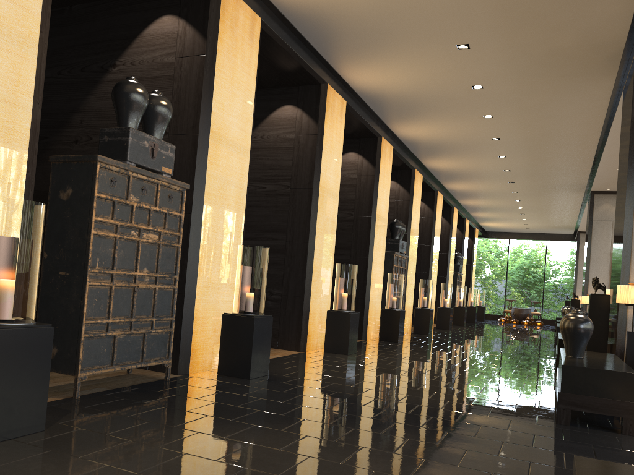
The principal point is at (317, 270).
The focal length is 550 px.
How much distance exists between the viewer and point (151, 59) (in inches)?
236

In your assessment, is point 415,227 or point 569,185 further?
point 569,185

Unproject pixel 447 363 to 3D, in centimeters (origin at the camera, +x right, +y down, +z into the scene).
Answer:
(198, 142, 834)

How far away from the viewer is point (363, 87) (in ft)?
30.0

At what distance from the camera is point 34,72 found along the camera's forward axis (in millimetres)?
3844

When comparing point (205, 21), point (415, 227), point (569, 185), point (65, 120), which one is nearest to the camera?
point (205, 21)

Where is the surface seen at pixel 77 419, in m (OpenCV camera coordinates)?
(-1.61, 1.01, 3.69)

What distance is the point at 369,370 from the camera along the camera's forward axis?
23.0 feet

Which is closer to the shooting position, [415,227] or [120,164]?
[120,164]

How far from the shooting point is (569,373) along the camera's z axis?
473cm

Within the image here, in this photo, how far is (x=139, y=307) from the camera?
4895mm

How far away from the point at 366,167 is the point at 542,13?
16.9 feet

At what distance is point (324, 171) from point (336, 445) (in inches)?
225

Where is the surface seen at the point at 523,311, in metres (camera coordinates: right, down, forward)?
(9.31, 1.87, 24.71)

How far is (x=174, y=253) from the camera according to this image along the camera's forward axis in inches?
209

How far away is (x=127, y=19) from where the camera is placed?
20.2 ft

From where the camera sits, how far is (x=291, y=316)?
27.6ft

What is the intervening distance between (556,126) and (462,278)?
11.6m

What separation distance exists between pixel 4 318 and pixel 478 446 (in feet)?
10.4

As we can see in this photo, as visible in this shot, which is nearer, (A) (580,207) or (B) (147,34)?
(B) (147,34)

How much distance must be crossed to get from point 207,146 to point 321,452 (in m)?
3.59

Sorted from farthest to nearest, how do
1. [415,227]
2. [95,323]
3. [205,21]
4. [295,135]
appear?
[415,227] → [295,135] → [205,21] → [95,323]

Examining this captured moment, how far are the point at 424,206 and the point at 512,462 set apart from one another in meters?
13.6
